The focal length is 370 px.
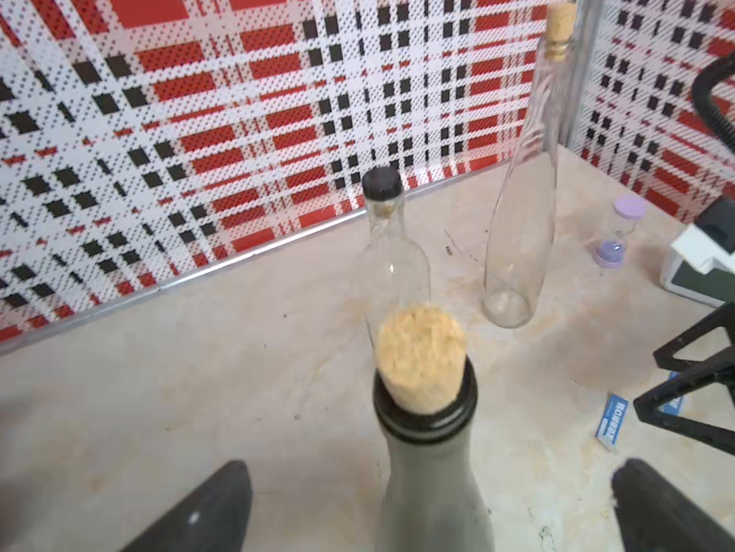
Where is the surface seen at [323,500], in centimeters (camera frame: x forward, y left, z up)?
(39.0, 4.0, -20.9)

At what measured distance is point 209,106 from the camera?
0.541m

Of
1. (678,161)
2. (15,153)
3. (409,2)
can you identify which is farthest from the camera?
(678,161)

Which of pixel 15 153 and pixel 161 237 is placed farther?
pixel 161 237

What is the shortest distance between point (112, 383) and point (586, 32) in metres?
0.916

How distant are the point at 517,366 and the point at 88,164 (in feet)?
1.923

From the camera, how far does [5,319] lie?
24.34 inches

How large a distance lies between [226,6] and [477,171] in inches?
19.29

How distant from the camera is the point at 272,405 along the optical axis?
18.45 inches

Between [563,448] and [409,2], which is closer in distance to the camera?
[563,448]

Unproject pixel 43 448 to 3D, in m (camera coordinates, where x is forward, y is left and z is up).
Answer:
(0.484, 0.348, -0.176)

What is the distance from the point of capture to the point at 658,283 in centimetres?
48.6

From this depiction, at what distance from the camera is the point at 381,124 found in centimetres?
65.4

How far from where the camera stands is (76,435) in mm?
487

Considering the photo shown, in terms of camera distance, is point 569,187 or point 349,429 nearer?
point 349,429

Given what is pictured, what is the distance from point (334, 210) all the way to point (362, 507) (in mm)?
480

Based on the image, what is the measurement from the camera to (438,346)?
8.4 centimetres

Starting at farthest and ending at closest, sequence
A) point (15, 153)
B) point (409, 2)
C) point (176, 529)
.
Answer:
1. point (409, 2)
2. point (15, 153)
3. point (176, 529)

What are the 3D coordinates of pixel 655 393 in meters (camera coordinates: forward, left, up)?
(0.232, -0.200, -0.077)

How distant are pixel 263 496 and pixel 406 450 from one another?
14.33 inches

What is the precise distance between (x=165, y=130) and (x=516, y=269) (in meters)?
0.480

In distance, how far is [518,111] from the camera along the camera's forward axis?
2.387 ft

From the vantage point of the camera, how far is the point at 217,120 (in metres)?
0.556
